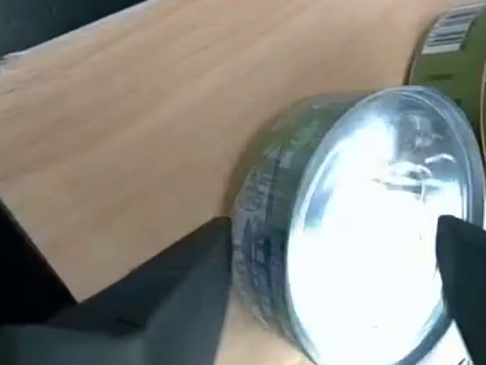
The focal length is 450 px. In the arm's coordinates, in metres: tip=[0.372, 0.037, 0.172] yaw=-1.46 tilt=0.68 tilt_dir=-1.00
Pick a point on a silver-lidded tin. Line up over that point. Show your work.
Silver-lidded tin: at (365, 233)
Going straight down, the gripper lands at: (329, 232)
Gap right in the picture ≈ 0.014 m
Gap up in the picture ≈ -0.003 m
Picture right, in the arm's axes = (cos(yaw), sin(yaw)) = (cos(-1.46), sin(-1.46)) = (0.111, -0.994)
Picture up, in the arm's axes = (-sin(yaw), cos(yaw)) = (0.994, 0.111)
Move = gap right × picture right + gap up × picture up = 0.014 × (0.111, -0.994) + (-0.003) × (0.994, 0.111) = (-0.001, -0.014) m
Target = tip + move = (0.372, 0.037) + (-0.001, -0.014) = (0.371, 0.023) m
Length of the move = √((-0.001)² + (-0.014)²) = 0.014 m
Lined up before moving (within 0.02 m)? 0.014 < 0.02, so yes
